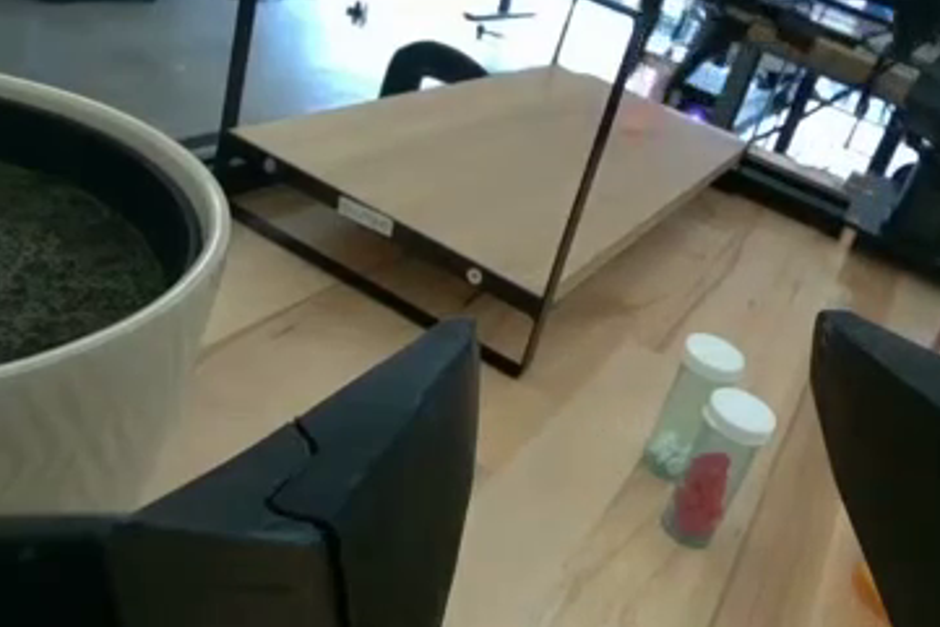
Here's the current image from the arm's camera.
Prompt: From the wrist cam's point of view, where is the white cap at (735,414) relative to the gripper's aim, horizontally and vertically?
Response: 5.3 cm to the right, then 12.9 cm down.

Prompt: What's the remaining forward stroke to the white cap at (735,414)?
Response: ~17.9 cm.

